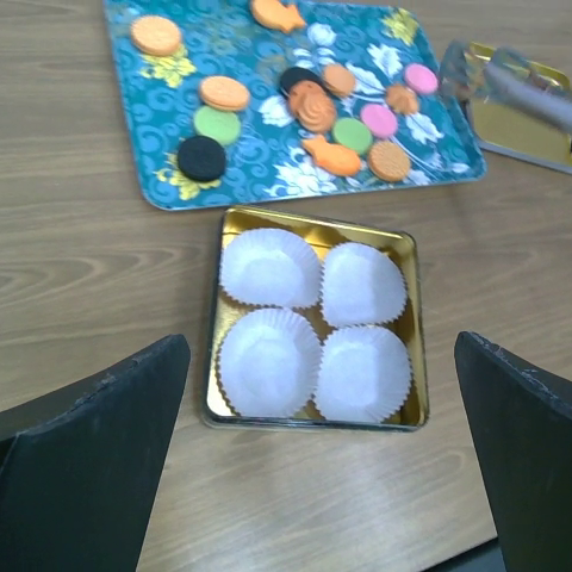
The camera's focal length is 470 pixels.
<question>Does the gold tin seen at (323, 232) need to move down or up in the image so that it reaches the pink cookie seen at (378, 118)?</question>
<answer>up</answer>
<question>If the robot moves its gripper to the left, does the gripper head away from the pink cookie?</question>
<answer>yes</answer>
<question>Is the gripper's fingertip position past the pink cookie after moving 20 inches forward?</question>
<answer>yes</answer>
